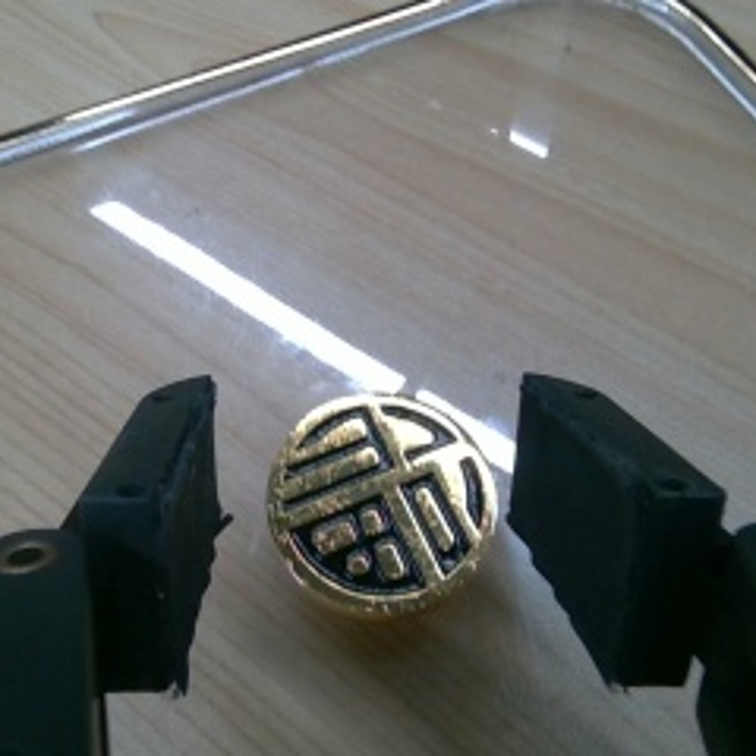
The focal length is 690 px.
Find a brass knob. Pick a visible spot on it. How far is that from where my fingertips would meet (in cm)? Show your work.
Where the fingertips would meet: pixel (361, 417), depth ≈ 11.2 cm
Brass knob: pixel (379, 486), depth ≈ 10.2 cm
Forward = object depth - fingertip depth = 10.2 - 11.2 = -1.0 cm
Right of the fingertips ≈ 0.2 cm
Down from the fingertips ≈ 1.0 cm
Total distance = √(forward² + right² + down²) = √((-1.0)² + 0.2² + 1.0²) = 1.4 cm
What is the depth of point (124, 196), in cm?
16.6
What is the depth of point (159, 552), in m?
0.068
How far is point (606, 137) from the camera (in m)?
0.164
